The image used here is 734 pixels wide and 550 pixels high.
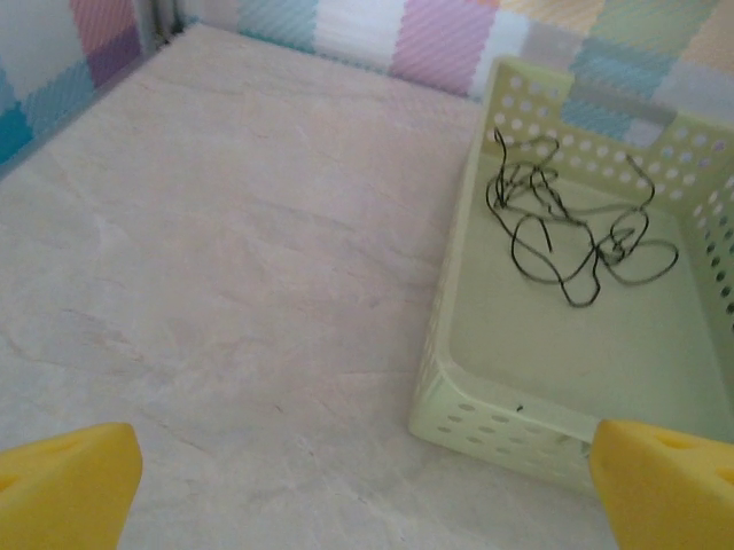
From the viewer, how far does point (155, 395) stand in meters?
0.220

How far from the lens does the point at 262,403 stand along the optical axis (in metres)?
0.228

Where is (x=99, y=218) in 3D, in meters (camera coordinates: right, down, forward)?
(-0.165, -0.037, 0.283)

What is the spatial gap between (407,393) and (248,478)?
0.092 metres

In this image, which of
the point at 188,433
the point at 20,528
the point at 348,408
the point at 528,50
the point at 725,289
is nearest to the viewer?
the point at 20,528

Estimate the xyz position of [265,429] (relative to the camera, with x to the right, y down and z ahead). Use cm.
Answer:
(-4.7, 7.5, 22.0)

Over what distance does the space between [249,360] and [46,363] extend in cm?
9.8

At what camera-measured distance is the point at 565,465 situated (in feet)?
0.658

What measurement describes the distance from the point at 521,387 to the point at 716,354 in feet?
0.493

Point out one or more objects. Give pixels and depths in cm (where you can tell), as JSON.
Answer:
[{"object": "yellow-green basket", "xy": [459, 345], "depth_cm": 26.7}, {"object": "dark cable", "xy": [568, 224]}]

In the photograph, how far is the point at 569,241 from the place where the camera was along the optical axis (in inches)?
13.55

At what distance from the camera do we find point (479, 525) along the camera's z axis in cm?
20.9

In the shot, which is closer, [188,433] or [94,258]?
[188,433]

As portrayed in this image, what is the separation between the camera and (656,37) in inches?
16.19

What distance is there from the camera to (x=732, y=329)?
11.47 inches

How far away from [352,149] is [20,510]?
13.49 inches

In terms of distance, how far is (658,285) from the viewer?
0.330 metres

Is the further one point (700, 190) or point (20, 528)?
point (700, 190)
